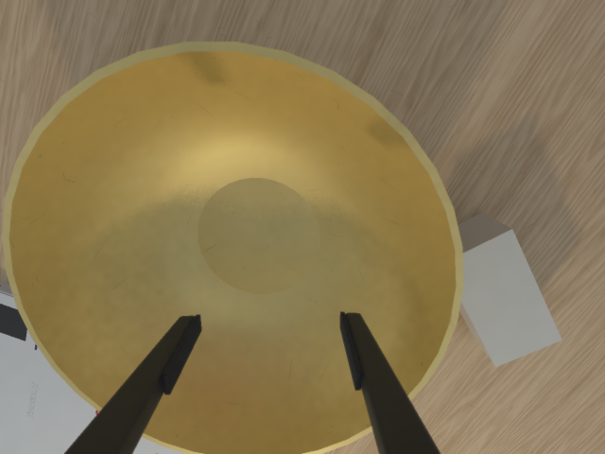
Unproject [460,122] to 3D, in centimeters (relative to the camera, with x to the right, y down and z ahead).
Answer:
(8.9, -5.9, 18.3)

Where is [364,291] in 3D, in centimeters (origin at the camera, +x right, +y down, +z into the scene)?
(3.7, 3.8, 19.4)

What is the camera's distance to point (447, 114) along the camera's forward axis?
182 mm

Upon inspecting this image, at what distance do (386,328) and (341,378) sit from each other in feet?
0.129

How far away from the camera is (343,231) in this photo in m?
0.198

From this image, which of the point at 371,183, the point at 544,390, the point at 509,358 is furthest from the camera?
the point at 544,390

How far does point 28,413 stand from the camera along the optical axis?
25.5 cm

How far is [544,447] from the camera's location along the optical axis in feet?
0.827

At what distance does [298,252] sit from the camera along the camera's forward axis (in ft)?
0.681

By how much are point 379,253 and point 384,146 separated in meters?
0.067

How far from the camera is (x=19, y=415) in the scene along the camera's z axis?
25.6 cm

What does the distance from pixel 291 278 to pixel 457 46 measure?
16.1 cm

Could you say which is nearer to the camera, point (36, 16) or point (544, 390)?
point (36, 16)

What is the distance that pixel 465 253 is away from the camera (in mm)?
172

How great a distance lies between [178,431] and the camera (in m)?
0.173

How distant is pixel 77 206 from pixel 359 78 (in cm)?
16.0
